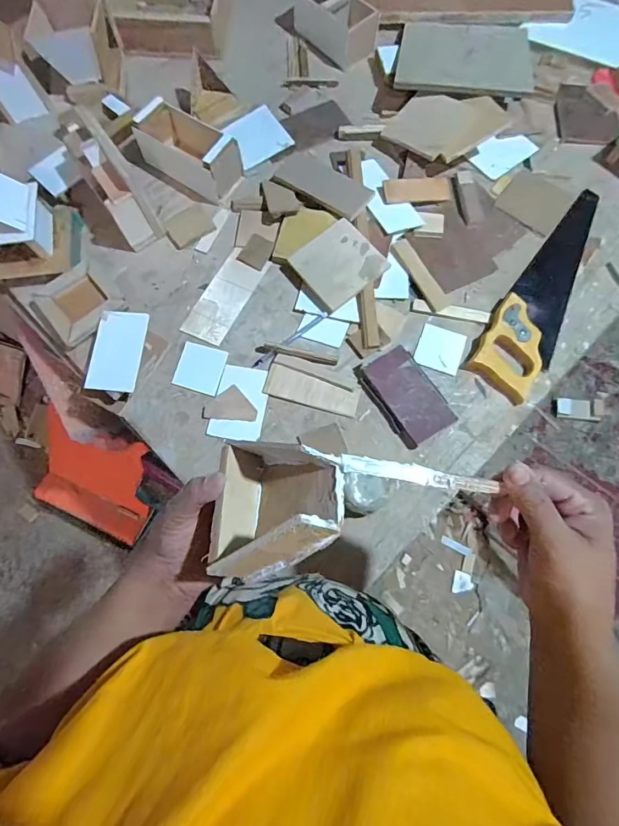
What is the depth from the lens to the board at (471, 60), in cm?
75.2
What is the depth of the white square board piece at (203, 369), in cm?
64.0
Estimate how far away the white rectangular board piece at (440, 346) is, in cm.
64.1
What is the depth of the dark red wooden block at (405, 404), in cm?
60.7
